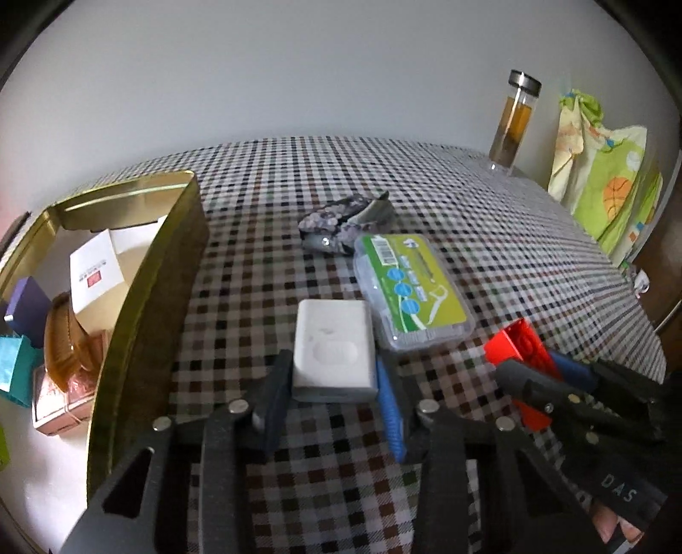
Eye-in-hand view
the gold tin near 144,289 depth - 9.2 centimetres
the gold tin near 144,289 / the white case near 334,349 distance - 8.9 centimetres
the plain white wall near 298,77 observed depth - 28.6 centimetres
direct distance the plain white wall near 298,77–the point at 166,232 - 33.4 centimetres
sensor-to-white case near 334,349 distance - 11.0 centimetres
estimated depth of the point at 121,399 - 6.6 centimetres
the point at 399,365 distance from lens - 13.1 centimetres
farther from lens, the point at 212,174 or the point at 151,350 - the point at 212,174
